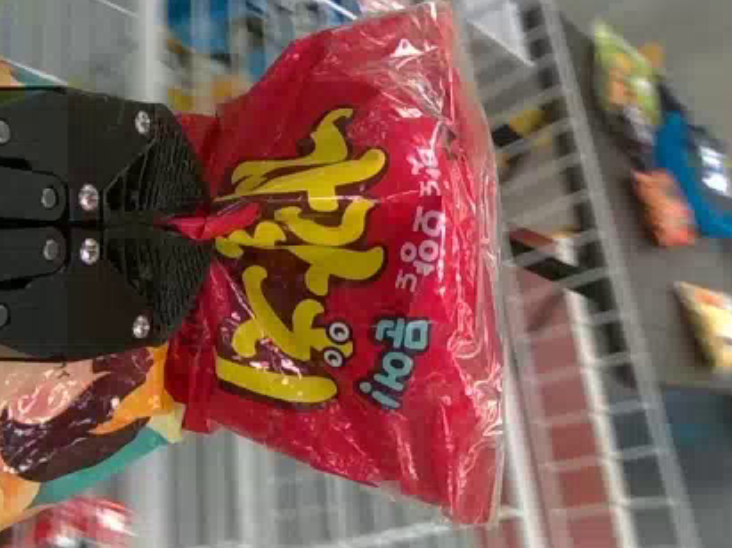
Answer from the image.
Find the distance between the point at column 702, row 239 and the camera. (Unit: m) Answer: It's about 1.53 m away.
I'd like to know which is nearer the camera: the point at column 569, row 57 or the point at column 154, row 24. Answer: The point at column 154, row 24 sits closer.
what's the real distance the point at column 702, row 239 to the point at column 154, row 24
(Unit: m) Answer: Roughly 1.48 m in a straight line.
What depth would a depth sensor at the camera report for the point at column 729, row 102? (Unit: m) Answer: 1.80 m.
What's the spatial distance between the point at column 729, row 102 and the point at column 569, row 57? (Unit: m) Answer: It comes to 0.74 m.
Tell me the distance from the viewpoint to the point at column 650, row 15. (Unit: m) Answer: About 1.71 m from the camera.
